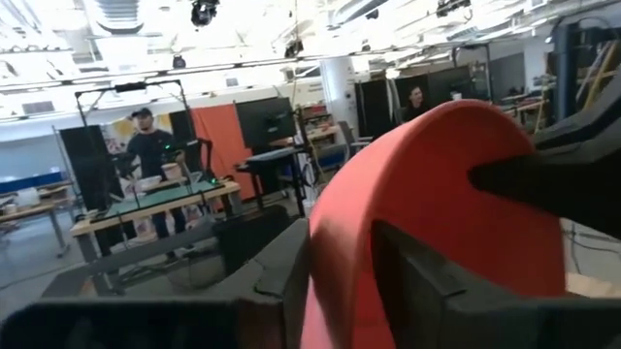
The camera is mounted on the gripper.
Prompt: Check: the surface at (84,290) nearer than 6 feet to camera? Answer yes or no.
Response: No.

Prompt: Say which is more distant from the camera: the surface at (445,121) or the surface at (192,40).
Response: The surface at (192,40) is the more distant one.

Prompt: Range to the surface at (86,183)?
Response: I'd estimate 9.8 feet.

